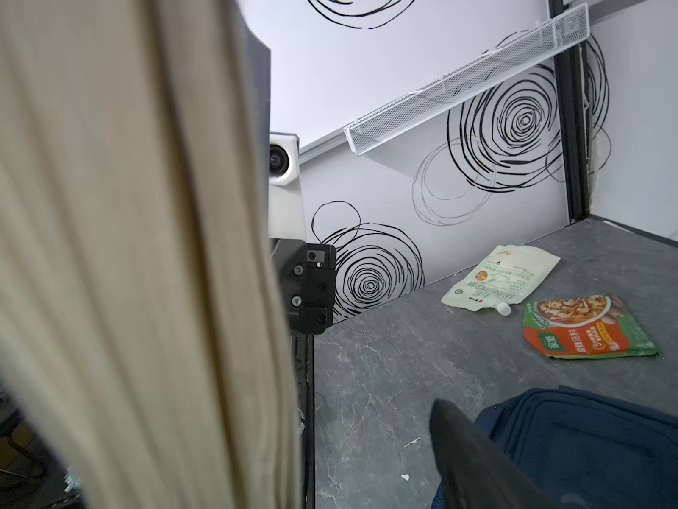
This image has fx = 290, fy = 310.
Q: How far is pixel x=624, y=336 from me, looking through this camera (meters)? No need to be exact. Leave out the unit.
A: 0.42
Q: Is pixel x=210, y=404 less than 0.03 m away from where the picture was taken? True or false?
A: False
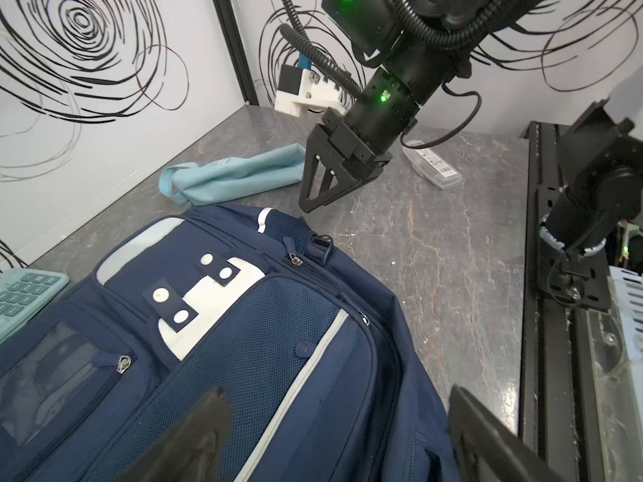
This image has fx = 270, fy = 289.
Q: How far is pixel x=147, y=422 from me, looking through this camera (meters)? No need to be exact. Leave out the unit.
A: 0.22
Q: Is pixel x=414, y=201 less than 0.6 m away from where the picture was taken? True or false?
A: True
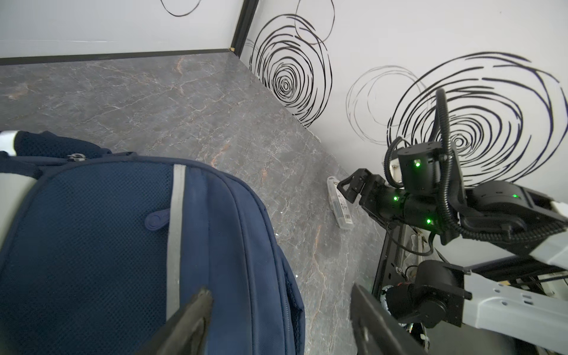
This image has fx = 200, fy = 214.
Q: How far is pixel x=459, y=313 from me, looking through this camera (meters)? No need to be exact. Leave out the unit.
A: 0.30
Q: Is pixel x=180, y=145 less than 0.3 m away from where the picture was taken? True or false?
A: False
